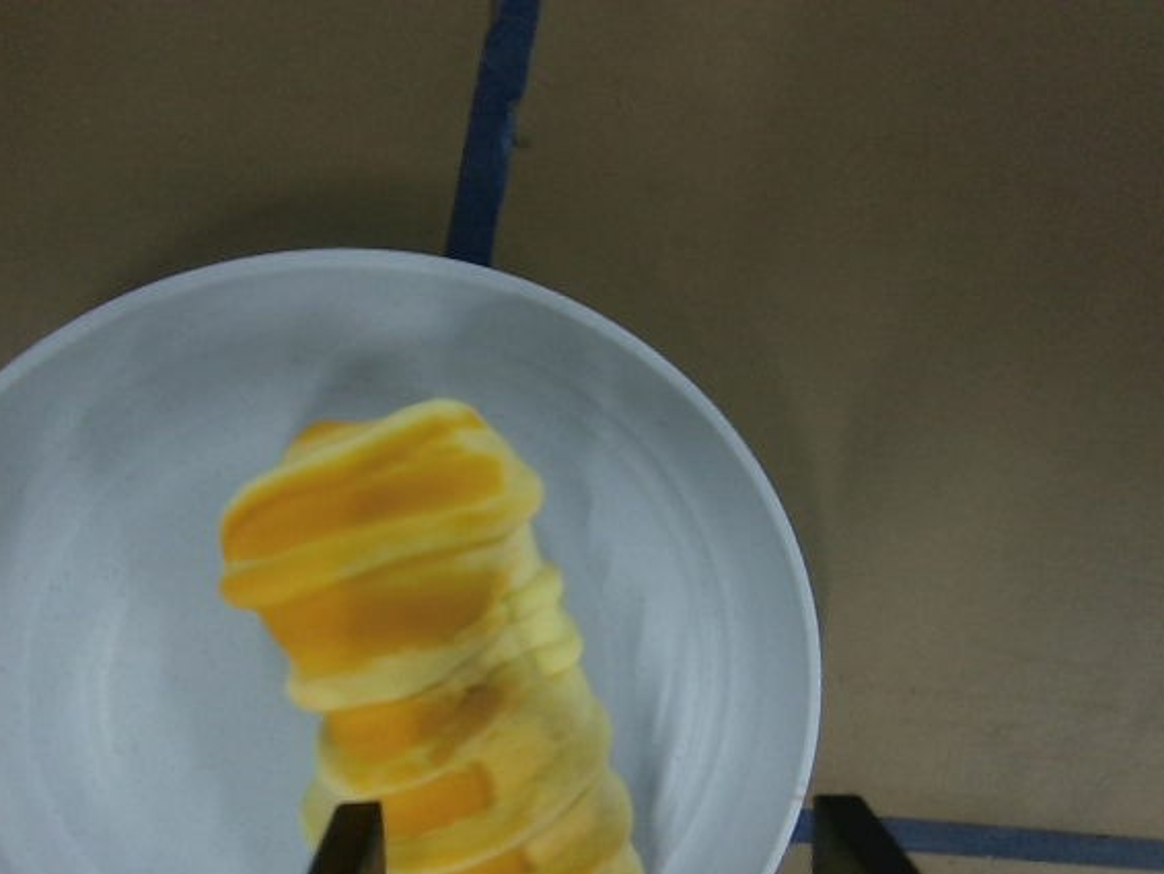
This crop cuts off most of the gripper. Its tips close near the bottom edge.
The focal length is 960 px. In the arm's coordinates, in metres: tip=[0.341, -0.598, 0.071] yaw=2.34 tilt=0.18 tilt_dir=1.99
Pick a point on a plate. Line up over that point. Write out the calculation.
Plate: at (89, 745)
Where the gripper would land: (568, 780)
Offset right in the picture: about -0.098 m
Offset up in the picture: about -0.005 m, ignoring height (the point only appears above the landing spot because of the viewpoint)
Picture right, in the arm's axes = (cos(yaw), sin(yaw)) = (cos(2.34), sin(2.34)) = (-0.696, 0.718)
Picture up, in the arm's axes = (-sin(yaw), cos(yaw)) = (-0.718, -0.696)
Move = offset right * picture right + offset up * picture up = -0.098 * (-0.696, 0.718) + (-0.005) * (-0.718, -0.696) = (0.072, -0.067) m
Target = tip + move = (0.341, -0.598) + (0.072, -0.067) = (0.413, -0.665) m
Length of the move = sqrt(0.072^2 + (-0.067)^2) = 0.098 m
Lined up before the move (within 0.02 m)? 0.098 >= 0.02, so no
